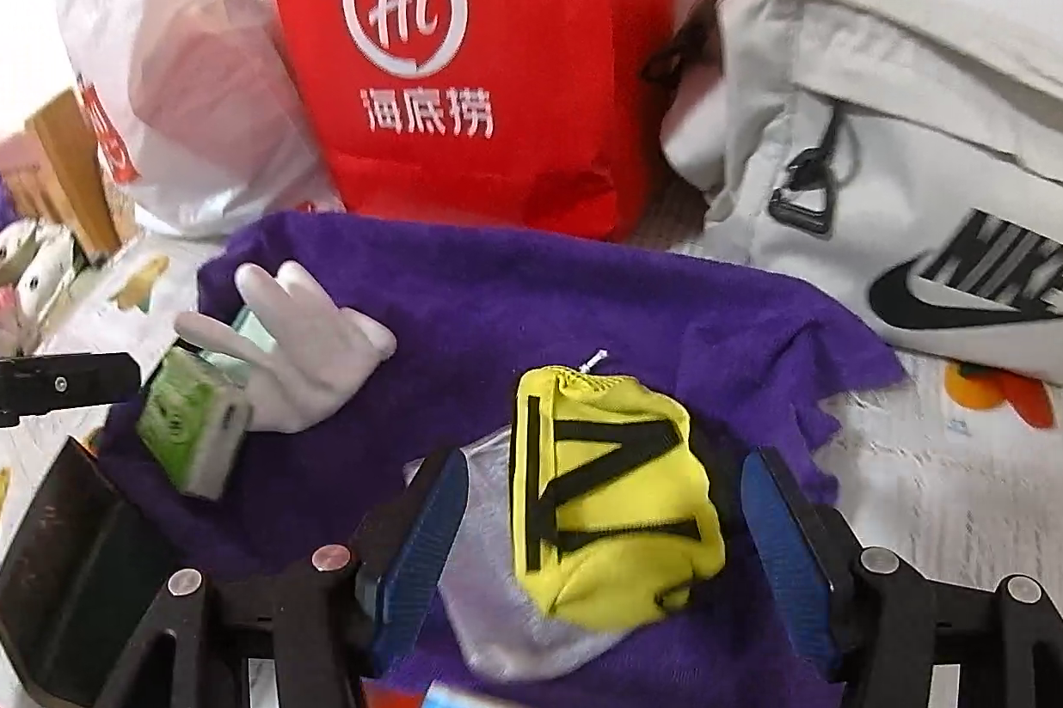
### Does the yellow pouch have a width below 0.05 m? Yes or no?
No.

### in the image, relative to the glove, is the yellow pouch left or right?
Right.

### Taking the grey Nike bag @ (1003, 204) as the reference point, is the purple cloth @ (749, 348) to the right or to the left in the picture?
Left.

